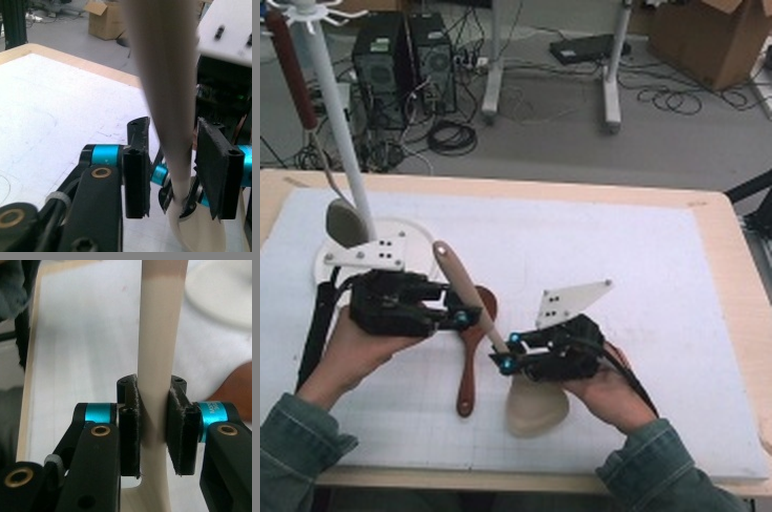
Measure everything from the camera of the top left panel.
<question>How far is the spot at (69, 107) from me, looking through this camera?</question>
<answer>0.424 meters</answer>
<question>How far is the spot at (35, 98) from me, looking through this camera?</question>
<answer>0.428 meters</answer>
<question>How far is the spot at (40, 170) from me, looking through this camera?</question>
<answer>0.302 meters</answer>
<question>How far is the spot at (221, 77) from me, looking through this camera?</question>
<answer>0.155 meters</answer>
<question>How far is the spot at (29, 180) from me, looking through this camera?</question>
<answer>0.288 meters</answer>
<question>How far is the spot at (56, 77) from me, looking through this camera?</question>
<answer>0.507 meters</answer>
